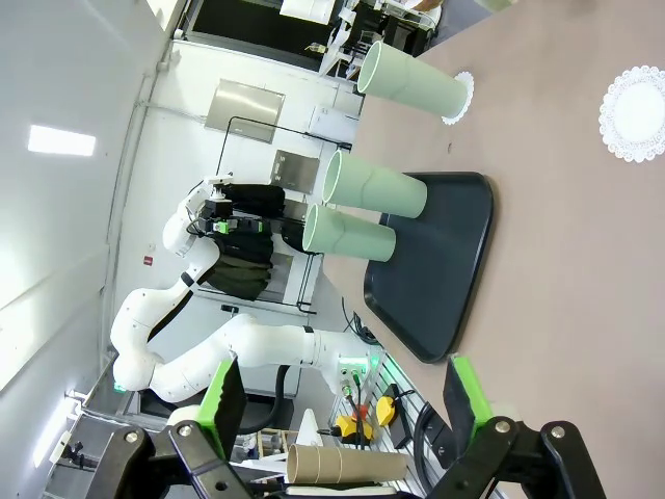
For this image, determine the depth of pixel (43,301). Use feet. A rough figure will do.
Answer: 9
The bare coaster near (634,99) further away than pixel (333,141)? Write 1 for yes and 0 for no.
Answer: 0
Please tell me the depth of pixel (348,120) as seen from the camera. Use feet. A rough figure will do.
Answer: 14
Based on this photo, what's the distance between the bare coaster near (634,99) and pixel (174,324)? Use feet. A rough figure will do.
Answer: 15
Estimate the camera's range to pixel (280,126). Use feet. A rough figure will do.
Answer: 14
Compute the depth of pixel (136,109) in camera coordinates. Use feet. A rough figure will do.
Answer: 12
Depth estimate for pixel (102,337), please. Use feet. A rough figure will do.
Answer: 14
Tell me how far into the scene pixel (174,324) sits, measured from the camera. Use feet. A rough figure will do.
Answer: 14
